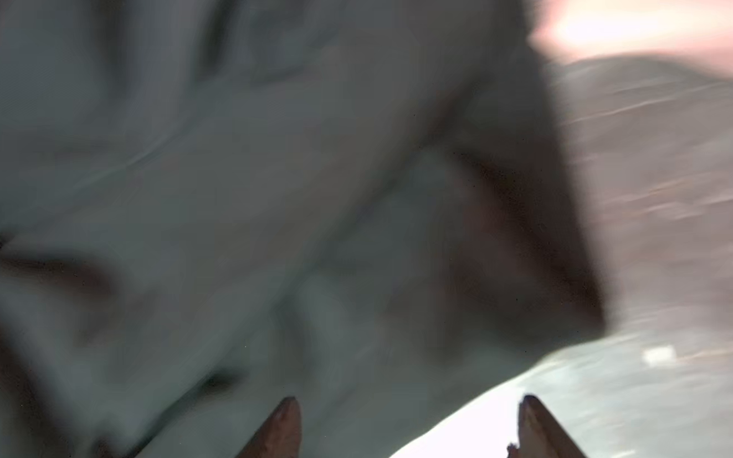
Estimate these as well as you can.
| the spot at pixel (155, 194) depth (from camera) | 21.1 centimeters. |
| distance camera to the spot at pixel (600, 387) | 14.9 centimeters. |
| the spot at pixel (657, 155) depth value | 14.2 centimeters. |
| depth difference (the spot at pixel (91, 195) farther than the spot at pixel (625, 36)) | 10.7 centimeters. |
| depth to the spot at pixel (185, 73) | 20.2 centimeters. |
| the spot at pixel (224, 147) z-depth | 20.2 centimeters. |
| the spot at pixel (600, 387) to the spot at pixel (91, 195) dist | 27.3 centimeters. |
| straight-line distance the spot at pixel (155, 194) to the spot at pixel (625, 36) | 22.6 centimeters. |
